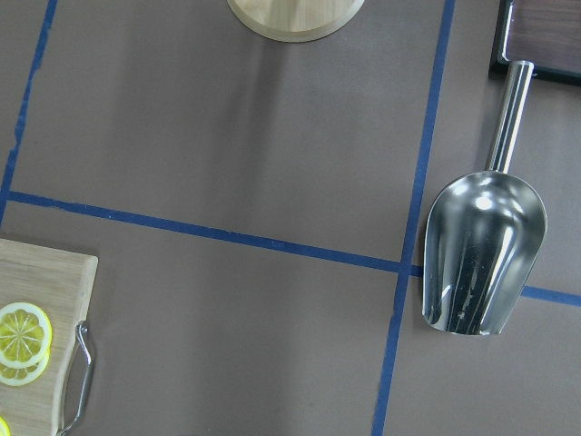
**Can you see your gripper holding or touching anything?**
No, nothing

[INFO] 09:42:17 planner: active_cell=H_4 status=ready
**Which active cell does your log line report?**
H_4

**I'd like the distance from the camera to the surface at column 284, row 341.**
approx. 39.3 cm

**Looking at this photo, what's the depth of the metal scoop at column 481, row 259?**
approx. 35.5 cm

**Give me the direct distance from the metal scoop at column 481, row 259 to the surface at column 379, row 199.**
approx. 10.3 cm

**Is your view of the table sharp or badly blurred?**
Fairly sharp

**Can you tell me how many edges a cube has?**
A cube has twelve edges.

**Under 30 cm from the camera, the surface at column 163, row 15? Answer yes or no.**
no

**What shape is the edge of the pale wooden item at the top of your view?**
Its visible edge is rounded, like part of a circle.

